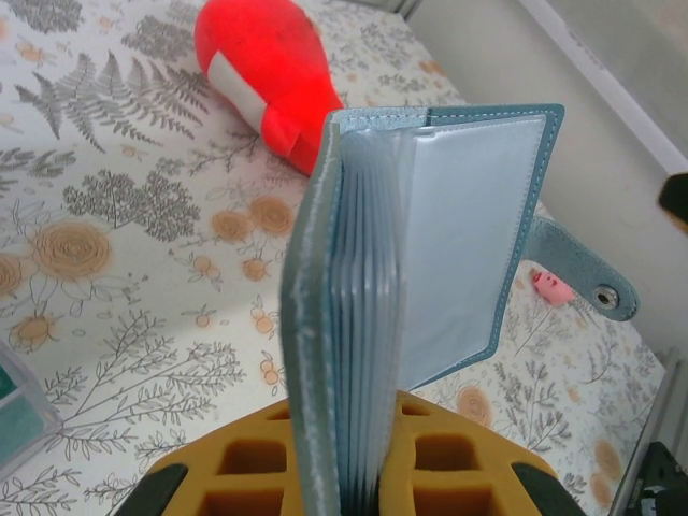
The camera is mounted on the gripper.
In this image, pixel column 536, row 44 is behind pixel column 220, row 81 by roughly 361 mm.
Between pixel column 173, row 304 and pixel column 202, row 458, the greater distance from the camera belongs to pixel column 173, row 304.
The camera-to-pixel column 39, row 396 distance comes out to 207 mm.
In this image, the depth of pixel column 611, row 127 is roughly 650 mm.
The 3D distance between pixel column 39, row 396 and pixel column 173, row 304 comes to 86 mm.
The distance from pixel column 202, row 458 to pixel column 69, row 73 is 356 mm.
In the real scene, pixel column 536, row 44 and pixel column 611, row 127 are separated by 183 mm, point to point.
